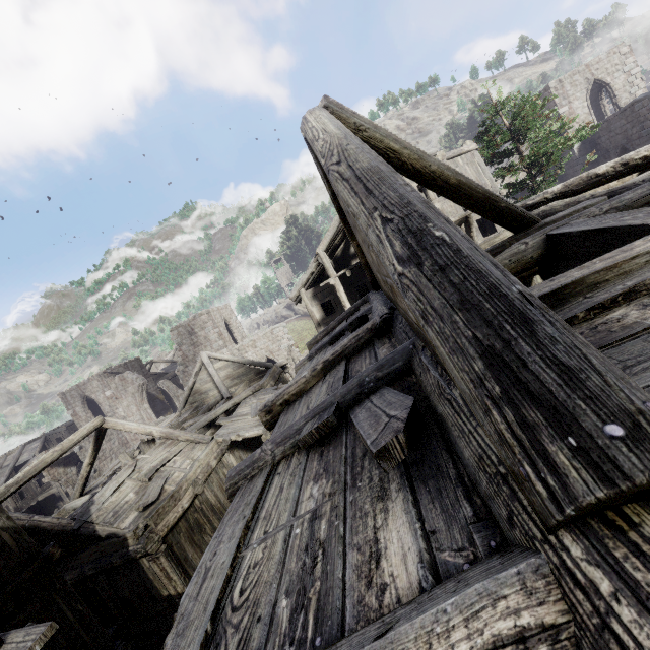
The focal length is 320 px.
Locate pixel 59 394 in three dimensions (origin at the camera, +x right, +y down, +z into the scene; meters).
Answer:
(-27.89, 7.30, 34.12)

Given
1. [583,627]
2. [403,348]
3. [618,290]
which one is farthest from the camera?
[403,348]

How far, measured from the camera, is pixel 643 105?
20438mm

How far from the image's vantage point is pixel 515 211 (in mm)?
6027

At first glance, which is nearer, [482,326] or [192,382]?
[482,326]

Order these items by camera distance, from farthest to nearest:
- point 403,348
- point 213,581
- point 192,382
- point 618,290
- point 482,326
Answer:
1. point 192,382
2. point 403,348
3. point 618,290
4. point 213,581
5. point 482,326

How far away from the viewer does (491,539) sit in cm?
113

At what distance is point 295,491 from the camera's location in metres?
2.42

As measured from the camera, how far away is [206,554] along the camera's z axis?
7.92 ft

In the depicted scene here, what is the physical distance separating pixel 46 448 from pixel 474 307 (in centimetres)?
5760

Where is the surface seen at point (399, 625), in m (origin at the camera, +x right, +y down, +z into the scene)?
(0.22, 0.89, 0.97)

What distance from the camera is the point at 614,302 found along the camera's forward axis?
2.21m

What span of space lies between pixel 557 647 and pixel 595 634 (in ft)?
0.37

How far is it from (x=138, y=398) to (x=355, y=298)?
86.8 feet

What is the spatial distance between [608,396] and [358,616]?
3.88 ft

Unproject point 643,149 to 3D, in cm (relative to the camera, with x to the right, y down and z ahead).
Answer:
(650, -358, 663)

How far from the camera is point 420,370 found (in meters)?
2.48

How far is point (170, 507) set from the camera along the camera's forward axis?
431 inches

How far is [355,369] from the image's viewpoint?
4.07m

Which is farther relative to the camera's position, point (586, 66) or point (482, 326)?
point (586, 66)

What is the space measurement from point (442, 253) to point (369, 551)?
1.39 metres

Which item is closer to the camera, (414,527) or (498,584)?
(498,584)

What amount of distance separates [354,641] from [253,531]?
1493 mm
